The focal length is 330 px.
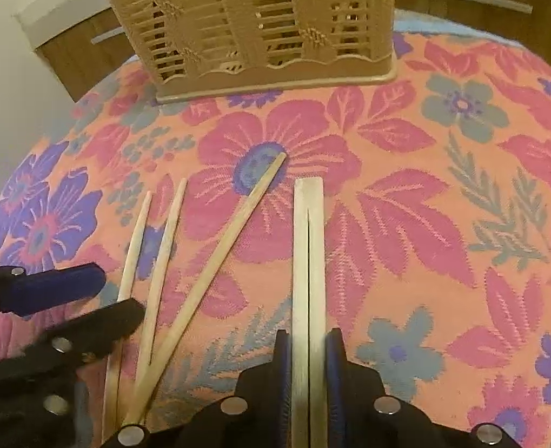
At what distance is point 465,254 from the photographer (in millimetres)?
130

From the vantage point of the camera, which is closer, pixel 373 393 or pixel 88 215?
pixel 373 393

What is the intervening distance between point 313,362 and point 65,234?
18.4 centimetres

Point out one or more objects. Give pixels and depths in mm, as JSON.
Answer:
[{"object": "floral cloth", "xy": [500, 246], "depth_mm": 127}]

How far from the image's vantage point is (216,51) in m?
0.20

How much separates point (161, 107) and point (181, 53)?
52 millimetres

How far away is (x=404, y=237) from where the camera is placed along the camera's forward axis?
141mm

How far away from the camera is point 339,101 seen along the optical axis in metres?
0.20

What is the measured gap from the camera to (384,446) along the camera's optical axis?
0.197 ft

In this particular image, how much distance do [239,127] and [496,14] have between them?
350 mm

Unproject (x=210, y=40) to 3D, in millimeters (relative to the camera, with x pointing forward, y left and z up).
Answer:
(196, 46, 123)

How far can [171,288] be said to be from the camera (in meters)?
0.15

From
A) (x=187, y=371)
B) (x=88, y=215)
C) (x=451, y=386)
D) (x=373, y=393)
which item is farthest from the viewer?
(x=88, y=215)

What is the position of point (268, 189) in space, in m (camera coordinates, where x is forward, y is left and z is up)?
(0.172, 0.004, 0.018)

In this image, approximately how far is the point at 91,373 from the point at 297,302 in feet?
0.37

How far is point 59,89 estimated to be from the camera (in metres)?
0.53

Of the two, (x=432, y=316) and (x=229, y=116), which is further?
(x=229, y=116)

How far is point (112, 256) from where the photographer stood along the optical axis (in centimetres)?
17.4
